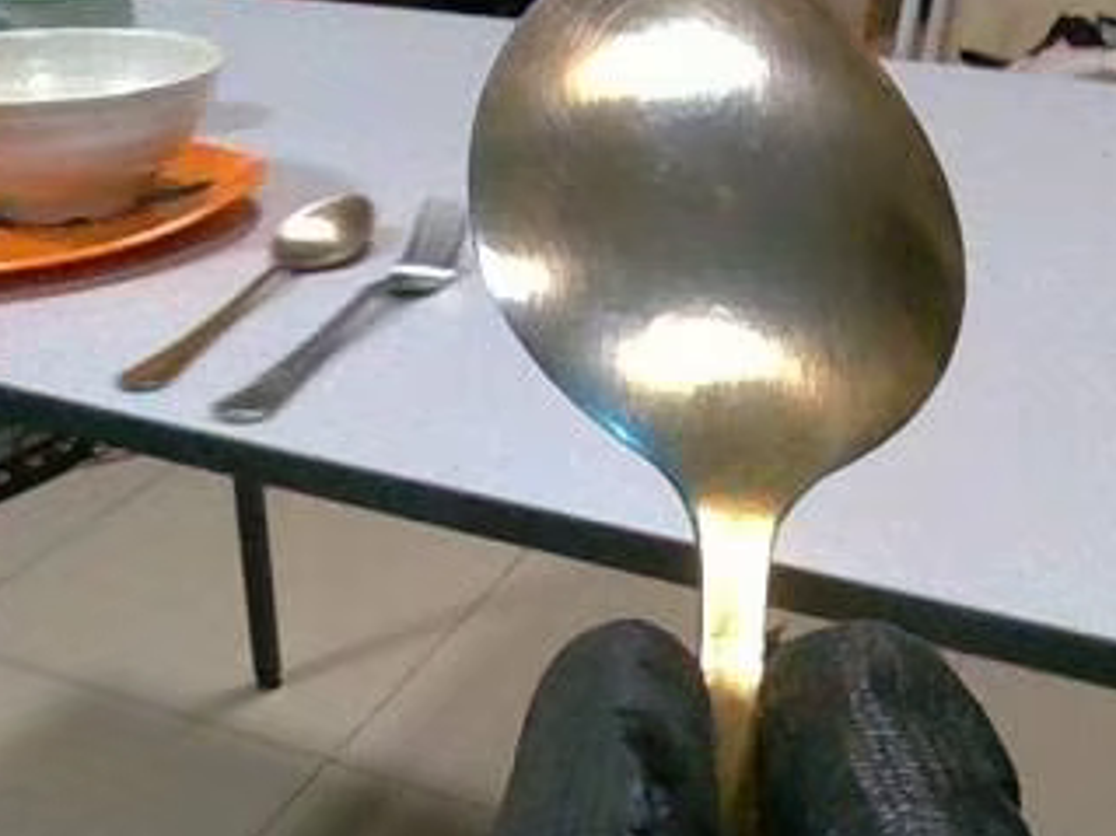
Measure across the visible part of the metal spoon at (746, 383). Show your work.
Real span ≈ 3.3 cm
Edges: (621, 439), (964, 288)
Span in pixels = √((964 - 621)² + (439 - 288)²) = 375 px
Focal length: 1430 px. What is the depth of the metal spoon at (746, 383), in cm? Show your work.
Depth = focal length × real span / span in pixels = 1430 × 3.3 / 375 = 12.6 cm
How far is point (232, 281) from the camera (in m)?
0.552
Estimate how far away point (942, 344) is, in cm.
12.4
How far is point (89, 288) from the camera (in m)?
0.541
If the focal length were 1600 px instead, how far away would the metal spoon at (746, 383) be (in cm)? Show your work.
Depth = focal length × real span / span in pixels = 1600 × 3.3 / 375 = 14.1 cm
